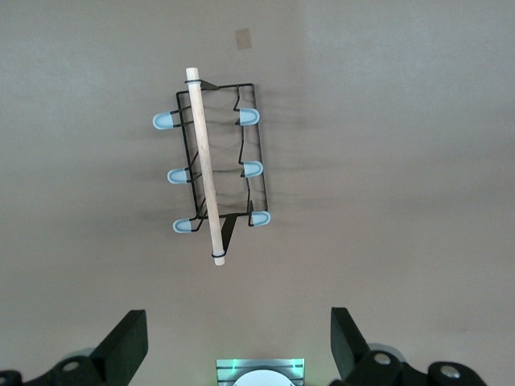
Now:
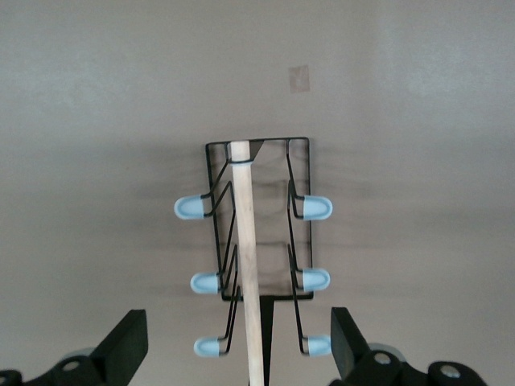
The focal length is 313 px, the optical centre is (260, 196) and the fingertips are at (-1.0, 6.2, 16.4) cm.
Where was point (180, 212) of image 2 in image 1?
[156, 125]
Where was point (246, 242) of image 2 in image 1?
[201, 137]
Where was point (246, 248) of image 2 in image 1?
[201, 141]
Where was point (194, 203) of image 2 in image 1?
[166, 118]
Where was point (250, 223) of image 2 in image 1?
[203, 124]
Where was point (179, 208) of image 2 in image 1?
[155, 122]
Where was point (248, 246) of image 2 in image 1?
[202, 139]
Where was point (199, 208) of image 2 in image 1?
[170, 121]
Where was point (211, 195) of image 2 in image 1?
[179, 112]
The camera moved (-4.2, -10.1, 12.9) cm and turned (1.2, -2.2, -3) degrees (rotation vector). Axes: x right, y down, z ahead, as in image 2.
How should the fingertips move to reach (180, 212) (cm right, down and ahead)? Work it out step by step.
Match in image 1: (156, 125)
Lens distortion: small
Corrected for the turn = (156, 125) rotated by (-1.2, 2.2, 3) degrees = (173, 128)
Parallax in y = 128 - 212 = -84 px
Pixels from centre = 128 - 196 = -68 px
Depth = (focal length * move down - pixels from centre * move ahead) / parallax = (313 * (-10.1) - (-68) * 12.9) / (-84) = (-3161.3 - (-877.2)) / (-84) = -2284.1 / (-84) = 27.2 cm
Right of the camera = (x - centre x) * depth / focal length = (180 - 260) * 27.2 / 313 = -7.0 cm
Down from the camera = (y - centre y) * depth / focal length = (212 - 196) * 27.2 / 313 = 1.4 cm
From the fingertips = (right, down, depth) - fingertips = (-7.0, 1.4, 27.2) - (-1.0, 6.2, 16.4) = (-6.0, -4.8, 10.8) cm
Is that point where the fingertips would close? no
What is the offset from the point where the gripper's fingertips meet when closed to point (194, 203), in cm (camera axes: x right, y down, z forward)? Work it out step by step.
Match in image 1: (166, 118)
Lens distortion: small
Corrected for the turn = (166, 118) rotated by (-1.2, 2.2, 3) degrees = (183, 121)
Parallax in y = 121 - 203 = -82 px
Pixels from centre = 121 - 196 = -75 px
Depth = (focal length * move down - pixels from centre * move ahead) / parallax = (313 * (-10.1) - (-75) * 12.9) / (-82) = (-3161.3 - (-967.5)) / (-82) = -2193.8 / (-82) = 26.8 cm
Right of the camera = (x - centre x) * depth / focal length = (194 - 260) * 26.8 / 313 = -5.7 cm
Down from the camera = (y - centre y) * depth / focal length = (203 - 196) * 26.8 / 313 = 0.6 cm
From the fingertips = (right, down, depth) - fingertips = (-5.7, 0.6, 26.8) - (-1.0, 6.2, 16.4) = (-4.7, -5.6, 10.4) cm
Is that point where the fingertips would close? no
